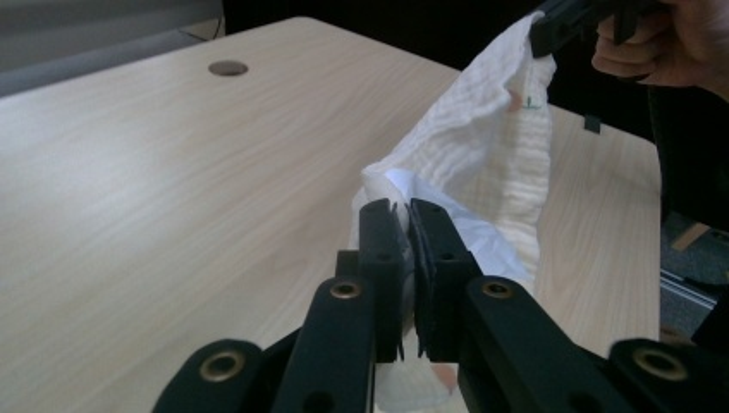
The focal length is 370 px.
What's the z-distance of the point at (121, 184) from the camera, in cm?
~30.5 centimetres
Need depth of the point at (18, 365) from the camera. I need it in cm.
~19.9 centimetres
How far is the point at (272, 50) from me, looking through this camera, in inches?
~21.1 inches
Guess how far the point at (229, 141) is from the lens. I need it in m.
~0.366 metres
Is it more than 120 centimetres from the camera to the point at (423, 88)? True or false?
false
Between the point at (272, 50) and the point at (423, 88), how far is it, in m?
~0.224 metres
